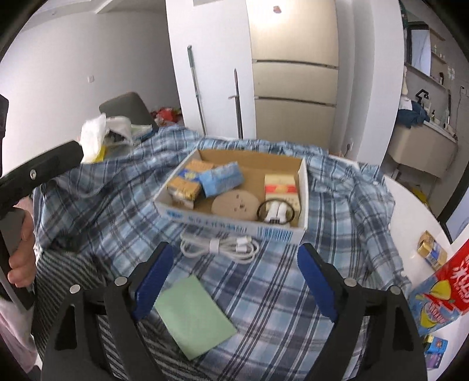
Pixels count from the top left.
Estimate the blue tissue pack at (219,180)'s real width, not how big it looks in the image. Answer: roughly 1.8 inches
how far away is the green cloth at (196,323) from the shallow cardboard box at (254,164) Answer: roughly 12.7 inches
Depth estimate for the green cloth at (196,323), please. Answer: roughly 6.8 inches
